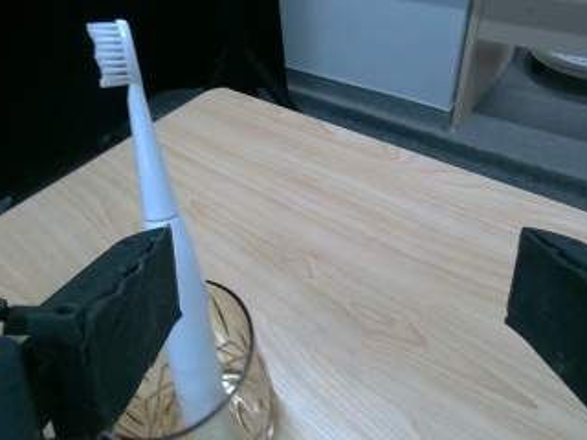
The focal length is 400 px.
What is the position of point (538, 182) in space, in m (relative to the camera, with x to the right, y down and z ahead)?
(0.729, -0.112, 1.150)

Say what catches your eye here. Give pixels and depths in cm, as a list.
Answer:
- cup [237, 385]: 16.3 cm
- toothbrush [149, 193]: 17.0 cm

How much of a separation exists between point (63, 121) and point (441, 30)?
4.185 ft

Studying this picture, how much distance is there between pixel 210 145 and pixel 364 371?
1.012 feet

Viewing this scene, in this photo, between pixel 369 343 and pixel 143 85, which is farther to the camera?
pixel 143 85

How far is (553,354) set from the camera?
0.080 meters

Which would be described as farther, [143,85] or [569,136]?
[143,85]

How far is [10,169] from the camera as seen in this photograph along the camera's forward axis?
4.331ft

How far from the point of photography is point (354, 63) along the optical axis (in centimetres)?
146.7

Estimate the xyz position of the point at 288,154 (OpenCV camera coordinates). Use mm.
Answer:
(-4, -71, 434)

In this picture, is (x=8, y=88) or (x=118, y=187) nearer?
(x=118, y=187)

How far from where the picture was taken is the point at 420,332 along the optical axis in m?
0.274

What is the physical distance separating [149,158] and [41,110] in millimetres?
1411

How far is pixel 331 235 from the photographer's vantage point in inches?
13.63

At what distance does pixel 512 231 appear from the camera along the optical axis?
12.79 inches

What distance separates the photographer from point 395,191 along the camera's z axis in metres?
0.375

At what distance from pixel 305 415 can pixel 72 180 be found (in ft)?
1.188

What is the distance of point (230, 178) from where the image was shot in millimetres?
417
